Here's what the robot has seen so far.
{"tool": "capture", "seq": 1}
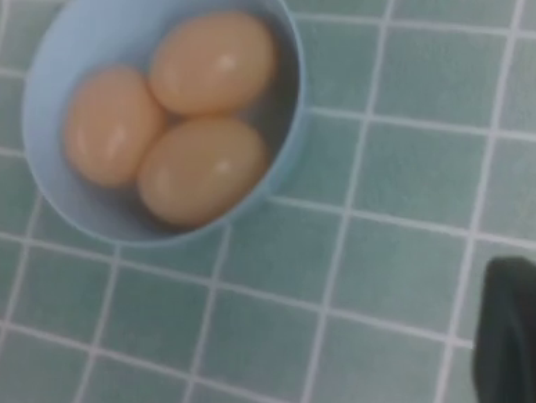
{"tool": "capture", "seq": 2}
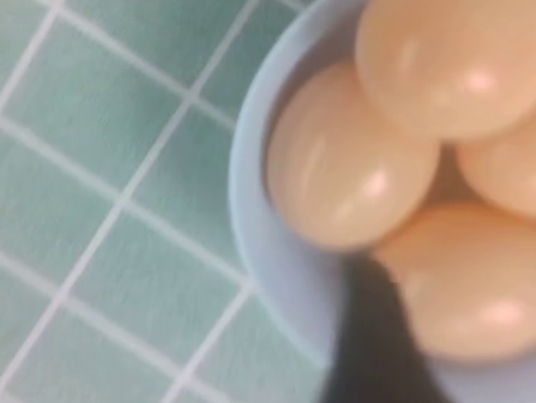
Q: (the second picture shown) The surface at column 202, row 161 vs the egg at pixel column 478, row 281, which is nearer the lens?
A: the egg at pixel column 478, row 281
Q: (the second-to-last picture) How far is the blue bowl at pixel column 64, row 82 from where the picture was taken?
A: 34.9 centimeters
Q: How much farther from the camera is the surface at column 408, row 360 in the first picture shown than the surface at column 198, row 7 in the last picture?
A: 7.6 centimeters
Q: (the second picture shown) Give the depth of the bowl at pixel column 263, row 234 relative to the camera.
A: 22.1 centimeters
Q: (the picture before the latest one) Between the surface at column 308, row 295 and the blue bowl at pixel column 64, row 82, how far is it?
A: 13.6 centimeters
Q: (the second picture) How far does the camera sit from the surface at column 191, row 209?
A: 25.7 centimeters
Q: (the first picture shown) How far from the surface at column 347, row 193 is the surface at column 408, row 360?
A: 6.7 centimeters
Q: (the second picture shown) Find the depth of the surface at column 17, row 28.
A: 24.5 centimeters
